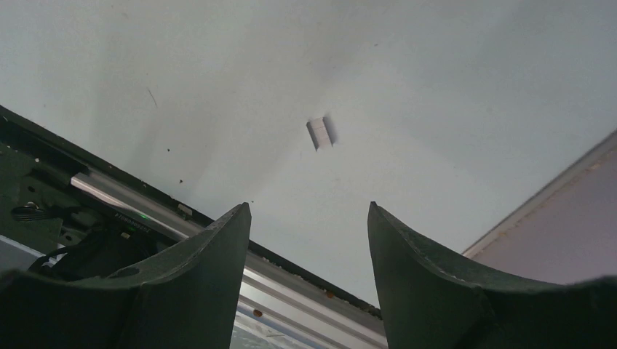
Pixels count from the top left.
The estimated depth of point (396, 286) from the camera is 10 centimetres.
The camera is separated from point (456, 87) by 20 centimetres.
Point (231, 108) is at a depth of 23 centimetres.
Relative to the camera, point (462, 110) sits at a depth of 21 centimetres.
